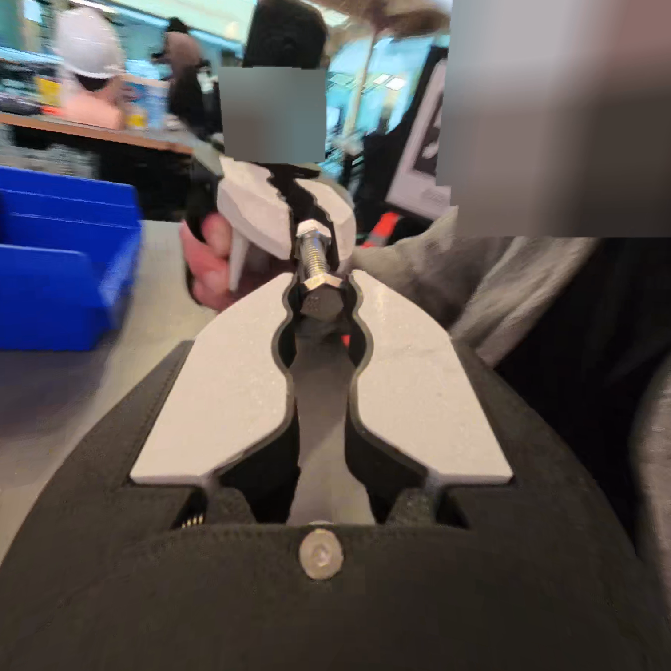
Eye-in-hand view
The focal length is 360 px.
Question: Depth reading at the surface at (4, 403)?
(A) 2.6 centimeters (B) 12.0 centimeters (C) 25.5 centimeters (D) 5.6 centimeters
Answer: C

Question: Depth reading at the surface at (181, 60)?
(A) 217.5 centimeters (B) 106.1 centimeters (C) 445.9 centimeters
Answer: A

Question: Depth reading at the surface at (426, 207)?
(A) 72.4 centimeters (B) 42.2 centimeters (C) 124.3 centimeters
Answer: A

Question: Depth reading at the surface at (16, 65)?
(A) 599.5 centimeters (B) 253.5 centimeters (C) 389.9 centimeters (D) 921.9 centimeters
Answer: C

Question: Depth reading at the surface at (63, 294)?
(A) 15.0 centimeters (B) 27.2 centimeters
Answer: B

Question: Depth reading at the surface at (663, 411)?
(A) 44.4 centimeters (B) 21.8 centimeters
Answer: B

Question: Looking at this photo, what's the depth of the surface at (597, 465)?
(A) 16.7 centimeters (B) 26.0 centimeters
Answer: B

